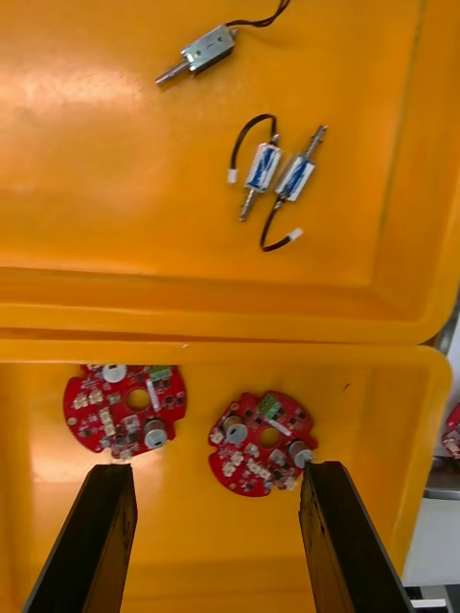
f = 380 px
Tell me how far into the scene the surface at [328, 133] sits, measured from the camera. Give it in centimetres. Answer: I'd estimate 25.6 cm.
Tell me how far into the scene the surface at [238, 277] sits, measured from the camera. Give it in centimetres. Answer: I'd estimate 27.8 cm.
Tell me how far into the scene the surface at [218, 500] sits, measured from the camera. Give it in centimetres. Answer: I'd estimate 32.8 cm.
Tell me how far into the scene the surface at [224, 409] sits, measured from the camera. Give it in centimetres. Answer: I'd estimate 30.5 cm.
Tell me how far into the scene the surface at [145, 368] sits, measured from the camera. Give it in centimetres. Answer: I'd estimate 28.2 cm.
